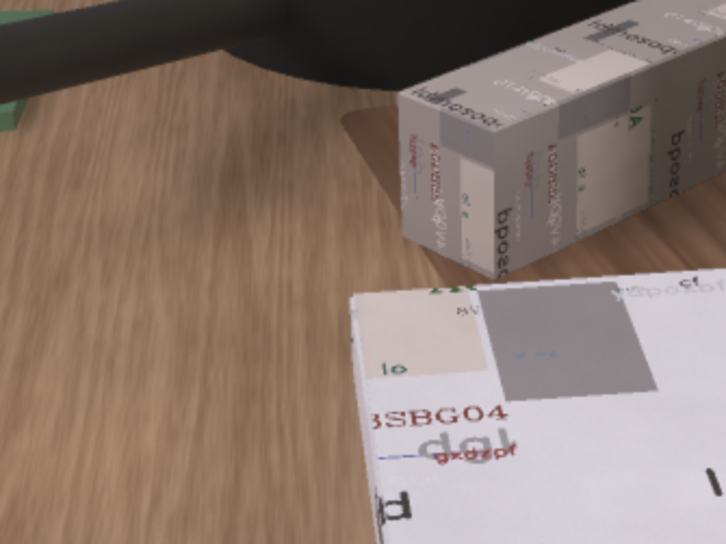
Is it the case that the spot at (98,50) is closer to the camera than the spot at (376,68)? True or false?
True
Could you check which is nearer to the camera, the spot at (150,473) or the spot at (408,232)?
The spot at (150,473)
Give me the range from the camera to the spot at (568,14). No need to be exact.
About 26 in
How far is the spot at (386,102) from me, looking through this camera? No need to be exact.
About 27 in
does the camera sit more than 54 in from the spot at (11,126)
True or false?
False
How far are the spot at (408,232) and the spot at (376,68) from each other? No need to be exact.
About 4 in
